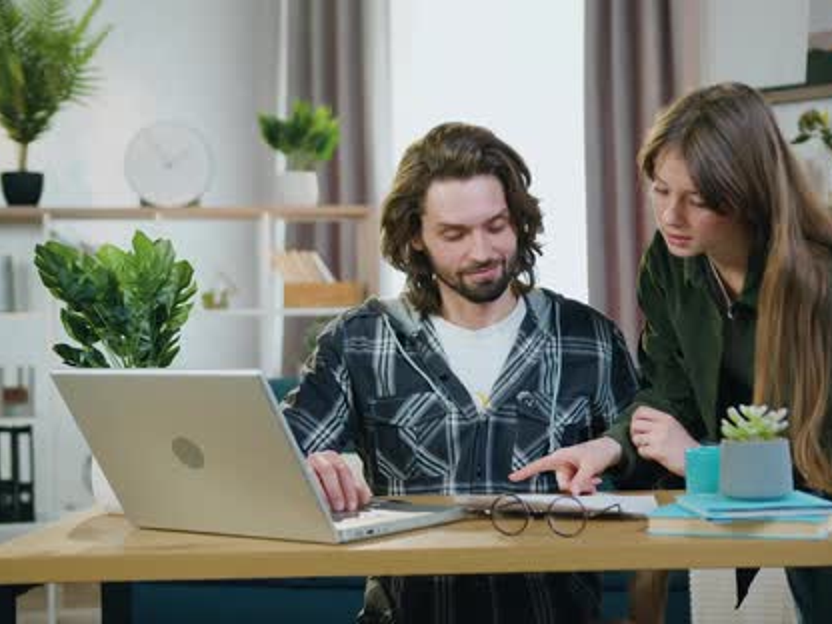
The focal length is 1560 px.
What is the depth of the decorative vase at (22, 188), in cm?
514.5
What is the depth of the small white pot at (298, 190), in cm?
519.7
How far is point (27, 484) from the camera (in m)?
5.082
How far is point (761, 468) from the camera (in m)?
1.765
